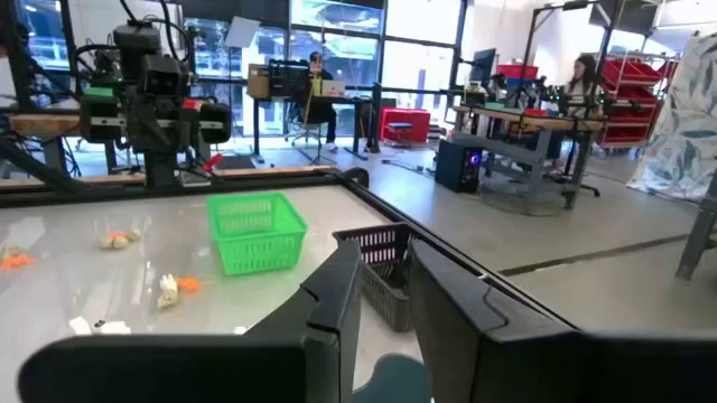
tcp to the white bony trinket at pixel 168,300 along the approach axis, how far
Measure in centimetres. 20.4
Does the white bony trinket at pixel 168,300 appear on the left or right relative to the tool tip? left
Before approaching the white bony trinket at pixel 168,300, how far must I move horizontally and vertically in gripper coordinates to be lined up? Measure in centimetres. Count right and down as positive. [-19.6, 16.3]
